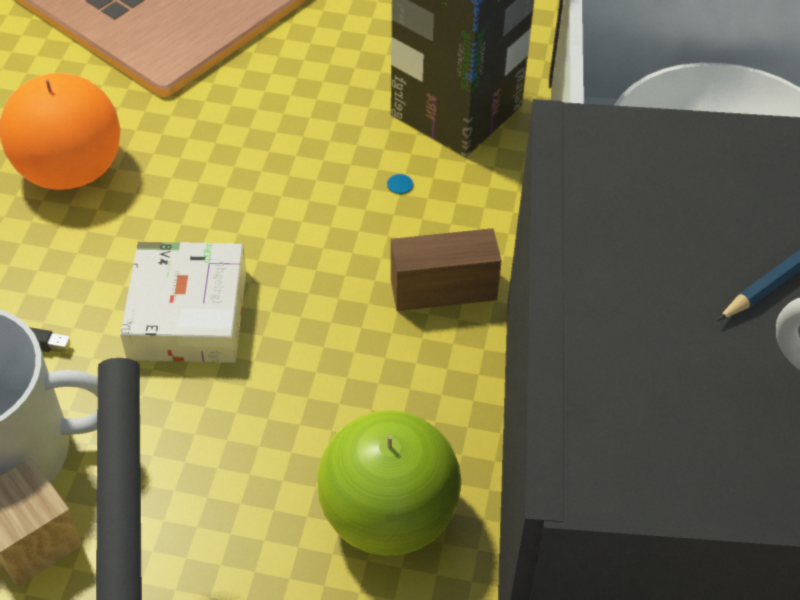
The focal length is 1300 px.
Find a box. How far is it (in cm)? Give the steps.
Pixel: (184, 302)
Endpoints: (127, 300), (242, 303)
Apparent span = √((242 − 127)² + (303 − 300)²) = 115 px
Physical span ≈ 7.4 cm
Distance = focal length × physical span ÷ apparent span = 1300 × 7.4 ÷ 115 = 83.7 cm
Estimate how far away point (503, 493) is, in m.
0.768
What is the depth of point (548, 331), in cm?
63.8
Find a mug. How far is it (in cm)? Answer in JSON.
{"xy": [39, 405], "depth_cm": 74.9}
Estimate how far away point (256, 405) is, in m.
0.833
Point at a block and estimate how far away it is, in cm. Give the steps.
Pixel: (445, 269)
Endpoints: (390, 275), (501, 263)
Apparent span = √((501 − 390)² + (275 − 263)²) = 112 px
Physical span ≈ 7.4 cm
Distance = focal length × physical span ÷ apparent span = 1300 × 7.4 ÷ 112 = 85.9 cm
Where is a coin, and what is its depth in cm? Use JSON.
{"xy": [400, 184], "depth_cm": 95.1}
